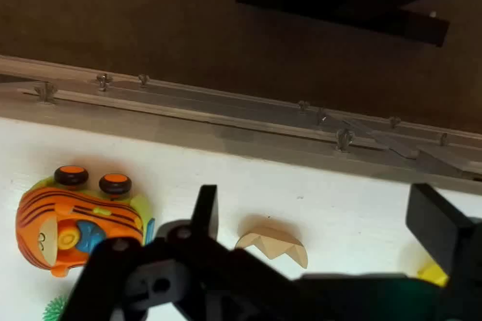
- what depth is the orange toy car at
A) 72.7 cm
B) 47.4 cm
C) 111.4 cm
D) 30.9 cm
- D) 30.9 cm
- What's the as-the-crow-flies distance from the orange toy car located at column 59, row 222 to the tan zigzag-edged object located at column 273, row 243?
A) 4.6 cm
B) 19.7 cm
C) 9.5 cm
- B) 19.7 cm
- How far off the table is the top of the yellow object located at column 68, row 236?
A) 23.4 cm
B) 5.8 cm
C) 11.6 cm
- B) 5.8 cm
